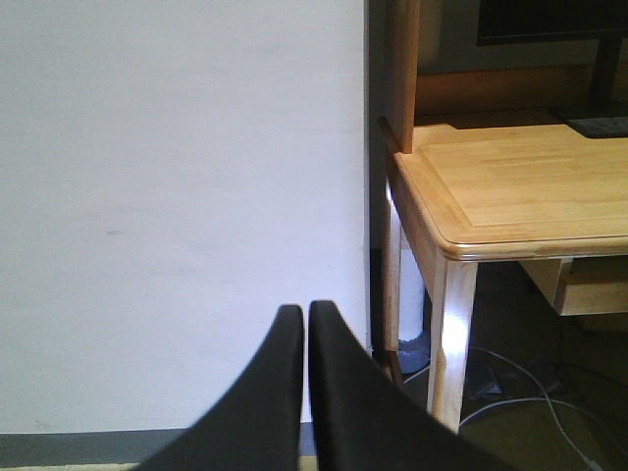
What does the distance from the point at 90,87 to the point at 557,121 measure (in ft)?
2.621

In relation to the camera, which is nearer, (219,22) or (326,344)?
(326,344)

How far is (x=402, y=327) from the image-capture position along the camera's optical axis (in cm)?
128.1

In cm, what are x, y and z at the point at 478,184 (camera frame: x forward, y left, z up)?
(66.7, -23.9, 4.1)

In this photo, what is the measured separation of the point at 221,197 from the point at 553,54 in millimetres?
701

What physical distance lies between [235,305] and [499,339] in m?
0.888

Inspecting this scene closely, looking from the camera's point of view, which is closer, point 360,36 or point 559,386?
point 360,36

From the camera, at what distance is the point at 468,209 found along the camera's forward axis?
1.994 ft

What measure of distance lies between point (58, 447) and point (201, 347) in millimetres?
430

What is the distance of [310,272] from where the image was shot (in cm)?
90.5

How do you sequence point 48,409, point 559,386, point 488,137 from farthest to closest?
point 559,386 > point 48,409 > point 488,137

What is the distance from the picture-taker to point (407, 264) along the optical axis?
45.79 inches

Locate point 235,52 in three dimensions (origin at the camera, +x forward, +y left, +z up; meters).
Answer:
(0.728, 0.100, 0.242)

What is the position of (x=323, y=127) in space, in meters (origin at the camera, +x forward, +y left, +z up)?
(0.779, -0.032, 0.140)

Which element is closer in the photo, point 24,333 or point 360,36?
point 360,36

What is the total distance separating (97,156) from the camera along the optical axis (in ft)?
2.619

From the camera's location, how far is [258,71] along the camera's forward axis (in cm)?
73.9

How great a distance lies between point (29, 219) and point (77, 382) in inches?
15.15

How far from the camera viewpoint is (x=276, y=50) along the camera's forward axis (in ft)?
2.385

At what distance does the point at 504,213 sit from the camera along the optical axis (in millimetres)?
595

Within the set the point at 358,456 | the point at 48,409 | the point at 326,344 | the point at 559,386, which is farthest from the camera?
the point at 559,386

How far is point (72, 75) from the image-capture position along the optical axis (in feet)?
2.423

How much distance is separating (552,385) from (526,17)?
3.150 feet
